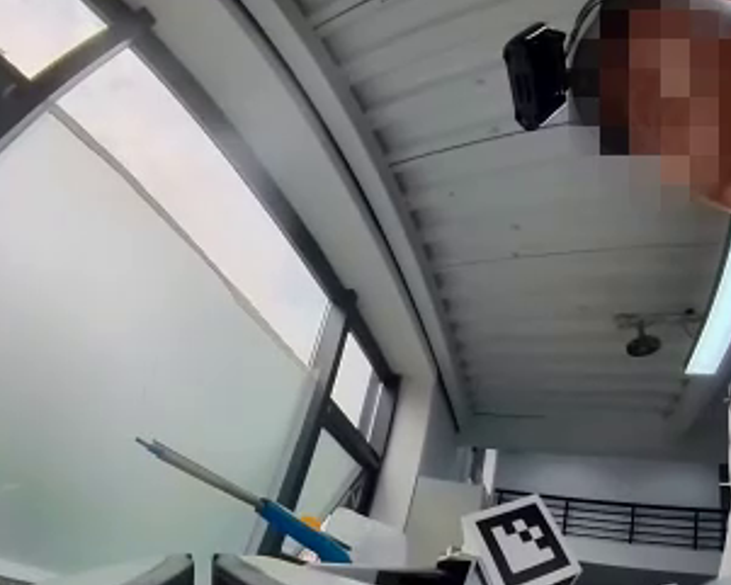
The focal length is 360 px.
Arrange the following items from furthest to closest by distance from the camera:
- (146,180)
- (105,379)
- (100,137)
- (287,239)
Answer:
1. (287,239)
2. (146,180)
3. (100,137)
4. (105,379)

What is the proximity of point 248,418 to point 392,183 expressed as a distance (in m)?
1.30

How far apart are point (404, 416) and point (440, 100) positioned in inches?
75.27

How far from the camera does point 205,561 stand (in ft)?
3.42

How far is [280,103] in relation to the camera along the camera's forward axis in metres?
1.42

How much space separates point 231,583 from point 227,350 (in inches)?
53.36

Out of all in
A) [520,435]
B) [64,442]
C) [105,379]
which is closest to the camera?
[64,442]

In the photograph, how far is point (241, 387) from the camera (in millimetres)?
1373

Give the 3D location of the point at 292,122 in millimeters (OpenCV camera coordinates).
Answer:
(-251, -698, 1490)

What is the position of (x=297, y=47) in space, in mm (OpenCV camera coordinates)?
(-181, -947, 1353)

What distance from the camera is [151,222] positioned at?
43.24 inches

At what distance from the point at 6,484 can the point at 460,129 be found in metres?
2.13

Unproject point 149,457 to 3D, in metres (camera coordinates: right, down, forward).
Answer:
(-0.642, 0.510, 0.916)

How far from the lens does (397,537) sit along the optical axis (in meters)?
0.97

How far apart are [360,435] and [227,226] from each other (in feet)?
4.65

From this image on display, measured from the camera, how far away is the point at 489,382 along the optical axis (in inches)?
127.51

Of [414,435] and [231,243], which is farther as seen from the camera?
[414,435]

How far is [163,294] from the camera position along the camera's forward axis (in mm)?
1093

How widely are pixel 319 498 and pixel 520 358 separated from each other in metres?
1.87

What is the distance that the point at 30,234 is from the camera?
2.306 feet

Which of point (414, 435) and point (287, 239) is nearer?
point (287, 239)

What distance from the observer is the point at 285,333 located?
174.8 cm
